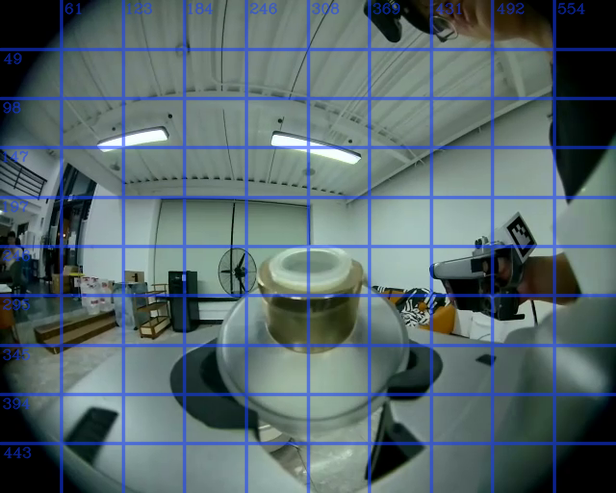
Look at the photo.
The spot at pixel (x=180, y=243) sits 8 feet from the camera.
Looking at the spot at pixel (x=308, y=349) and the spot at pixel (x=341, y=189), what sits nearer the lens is the spot at pixel (x=308, y=349).
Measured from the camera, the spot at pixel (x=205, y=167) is 7 feet away.
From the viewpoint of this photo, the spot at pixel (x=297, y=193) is 11 feet away.
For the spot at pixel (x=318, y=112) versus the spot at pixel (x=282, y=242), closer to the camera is the spot at pixel (x=318, y=112).
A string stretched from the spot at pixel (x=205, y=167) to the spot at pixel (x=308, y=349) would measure 11 feet.
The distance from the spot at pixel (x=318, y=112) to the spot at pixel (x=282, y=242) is 9 feet.
